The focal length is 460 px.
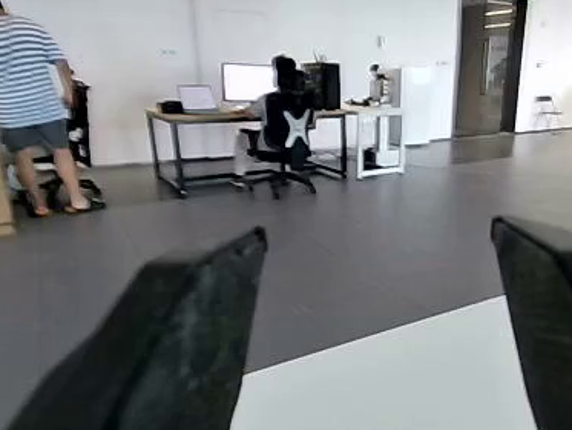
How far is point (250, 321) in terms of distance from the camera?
9.3cm

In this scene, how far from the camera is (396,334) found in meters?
0.555

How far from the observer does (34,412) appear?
58 mm

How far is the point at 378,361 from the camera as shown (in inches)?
19.89

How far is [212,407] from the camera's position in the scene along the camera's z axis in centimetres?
7.6

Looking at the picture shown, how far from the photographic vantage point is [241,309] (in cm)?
8.8

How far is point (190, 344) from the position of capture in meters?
0.069

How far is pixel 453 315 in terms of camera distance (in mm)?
590
